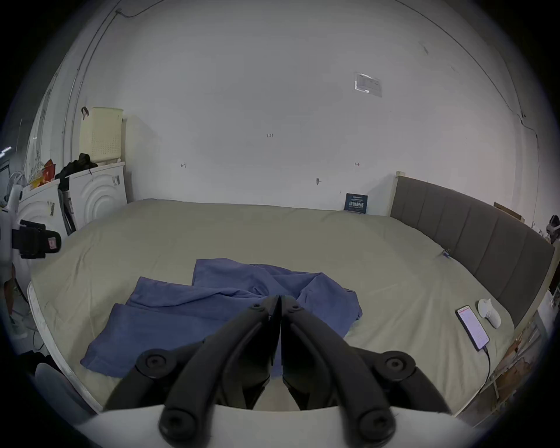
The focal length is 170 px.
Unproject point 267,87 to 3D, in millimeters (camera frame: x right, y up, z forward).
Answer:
(-83, 901, 845)

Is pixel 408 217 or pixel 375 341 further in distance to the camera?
pixel 408 217

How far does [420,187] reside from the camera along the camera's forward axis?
72.1 centimetres

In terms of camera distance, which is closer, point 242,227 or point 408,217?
point 242,227

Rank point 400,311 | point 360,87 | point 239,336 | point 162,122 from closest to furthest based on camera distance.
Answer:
point 239,336 → point 400,311 → point 360,87 → point 162,122

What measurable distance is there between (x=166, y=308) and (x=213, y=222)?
1.686 ft

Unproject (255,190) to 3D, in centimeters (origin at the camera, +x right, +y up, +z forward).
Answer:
(-16.7, 23.1, 110.1)

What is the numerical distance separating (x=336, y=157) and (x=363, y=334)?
102.7cm

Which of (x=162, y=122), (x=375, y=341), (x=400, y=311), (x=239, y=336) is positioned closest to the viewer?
(x=239, y=336)

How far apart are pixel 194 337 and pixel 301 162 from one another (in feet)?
3.448

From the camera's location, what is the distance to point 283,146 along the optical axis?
0.996m

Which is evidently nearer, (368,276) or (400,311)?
(400,311)

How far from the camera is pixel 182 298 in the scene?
0.921 ft

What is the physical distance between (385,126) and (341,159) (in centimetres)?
45.5

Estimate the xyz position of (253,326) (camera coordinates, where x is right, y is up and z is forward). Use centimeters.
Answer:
(-1.3, -4.9, 7.0)

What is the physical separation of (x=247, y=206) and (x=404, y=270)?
90.6cm

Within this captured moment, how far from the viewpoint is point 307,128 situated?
0.948 meters

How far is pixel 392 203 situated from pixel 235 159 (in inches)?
45.42

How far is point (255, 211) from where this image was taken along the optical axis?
924 millimetres

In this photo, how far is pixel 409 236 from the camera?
0.657 meters

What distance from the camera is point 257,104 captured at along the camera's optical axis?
2.925 feet

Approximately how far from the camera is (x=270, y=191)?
1.103 m

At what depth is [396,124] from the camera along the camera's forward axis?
0.885 metres
